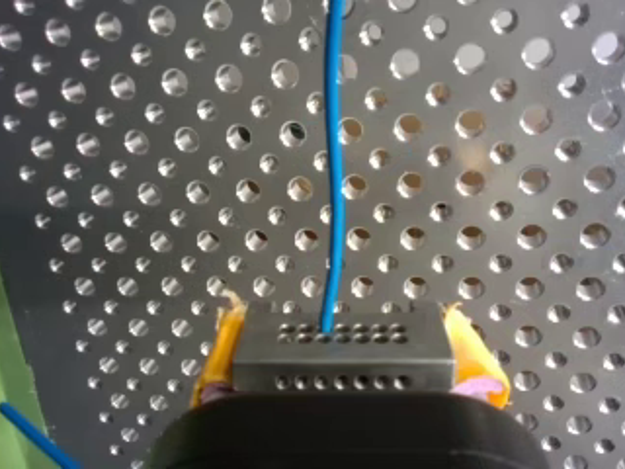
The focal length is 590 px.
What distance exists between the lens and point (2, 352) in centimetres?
28.0

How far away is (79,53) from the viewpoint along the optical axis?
0.698 ft

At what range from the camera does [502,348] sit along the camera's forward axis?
0.221m

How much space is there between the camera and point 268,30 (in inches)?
7.66

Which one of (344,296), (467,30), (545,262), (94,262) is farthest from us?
(94,262)

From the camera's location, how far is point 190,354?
25.5cm

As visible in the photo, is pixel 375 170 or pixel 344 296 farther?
pixel 344 296

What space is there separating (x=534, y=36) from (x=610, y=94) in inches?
1.17

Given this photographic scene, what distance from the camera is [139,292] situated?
0.248 metres

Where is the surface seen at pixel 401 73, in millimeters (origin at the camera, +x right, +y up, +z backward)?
(29, 52, -191)

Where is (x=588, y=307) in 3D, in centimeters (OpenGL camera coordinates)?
(9.9, -2.6, -20.7)

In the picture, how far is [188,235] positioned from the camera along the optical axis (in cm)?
23.2

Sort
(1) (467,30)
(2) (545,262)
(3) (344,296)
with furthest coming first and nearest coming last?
(3) (344,296), (2) (545,262), (1) (467,30)

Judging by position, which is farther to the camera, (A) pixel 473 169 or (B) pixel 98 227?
(B) pixel 98 227

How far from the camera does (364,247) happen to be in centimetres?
21.8

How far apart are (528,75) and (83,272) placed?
0.619 ft

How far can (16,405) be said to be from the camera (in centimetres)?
29.3

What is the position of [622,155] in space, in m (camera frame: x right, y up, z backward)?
(0.098, 0.025, -0.185)

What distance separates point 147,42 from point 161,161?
0.042 m

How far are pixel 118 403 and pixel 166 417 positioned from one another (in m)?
0.025

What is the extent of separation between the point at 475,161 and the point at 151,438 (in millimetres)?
199

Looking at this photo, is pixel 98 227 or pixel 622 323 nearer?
pixel 622 323
